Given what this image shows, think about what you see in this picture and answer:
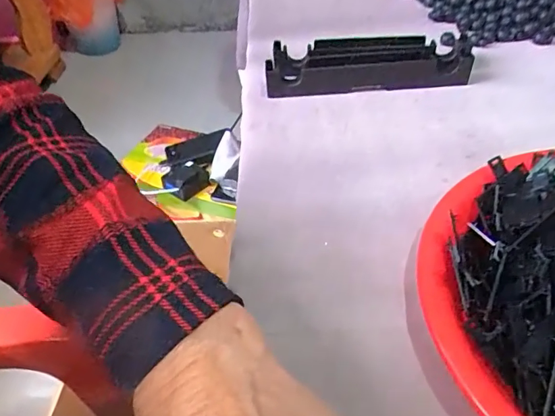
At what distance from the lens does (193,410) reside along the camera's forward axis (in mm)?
158

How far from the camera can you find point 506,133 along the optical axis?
435 millimetres

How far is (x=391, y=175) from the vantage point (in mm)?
378

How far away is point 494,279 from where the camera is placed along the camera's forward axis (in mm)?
250

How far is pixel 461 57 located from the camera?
46.0cm

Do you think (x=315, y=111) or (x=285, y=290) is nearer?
(x=285, y=290)

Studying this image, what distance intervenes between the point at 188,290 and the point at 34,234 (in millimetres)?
76

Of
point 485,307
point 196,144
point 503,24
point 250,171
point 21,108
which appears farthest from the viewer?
point 196,144

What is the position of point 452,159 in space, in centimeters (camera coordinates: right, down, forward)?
(14.4, -4.0, 38.9)

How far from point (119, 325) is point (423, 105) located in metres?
0.378

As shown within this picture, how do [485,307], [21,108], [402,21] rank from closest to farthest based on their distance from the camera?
1. [21,108]
2. [485,307]
3. [402,21]

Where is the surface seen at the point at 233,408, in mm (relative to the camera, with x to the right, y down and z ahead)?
(-15, 67, 158)

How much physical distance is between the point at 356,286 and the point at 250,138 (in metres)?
0.183

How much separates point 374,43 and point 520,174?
234 millimetres

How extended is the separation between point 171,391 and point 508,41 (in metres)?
0.539

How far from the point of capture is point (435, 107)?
456 mm

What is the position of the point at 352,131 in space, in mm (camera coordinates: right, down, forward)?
(68, -69, 423)

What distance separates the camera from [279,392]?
0.169 m

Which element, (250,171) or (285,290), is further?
(250,171)

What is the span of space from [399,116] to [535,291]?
0.243 m

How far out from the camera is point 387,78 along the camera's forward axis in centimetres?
46.9

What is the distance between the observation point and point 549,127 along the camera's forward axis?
43.6cm
